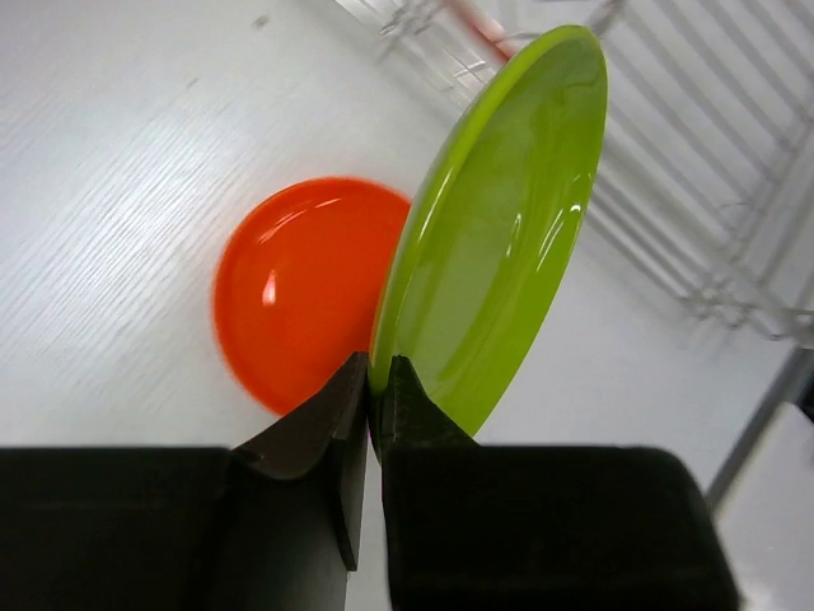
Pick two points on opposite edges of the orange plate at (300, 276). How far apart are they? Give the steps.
Real size ≈ 13.8 cm
Edges: (264, 404), (330, 178)
Apparent size = √((330 - 264)² + (404 - 178)²) = 235 px
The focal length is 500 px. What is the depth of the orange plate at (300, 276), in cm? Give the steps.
Distance from the camera = focal length × real size / apparent size = 500 × 13.8 / 235 = 29.4 cm
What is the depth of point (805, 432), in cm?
43.5
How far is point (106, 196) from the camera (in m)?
0.27
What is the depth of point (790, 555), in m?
0.43
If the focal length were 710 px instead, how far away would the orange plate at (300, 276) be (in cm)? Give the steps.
Distance from the camera = focal length × real size / apparent size = 710 × 13.8 / 235 = 41.7 cm
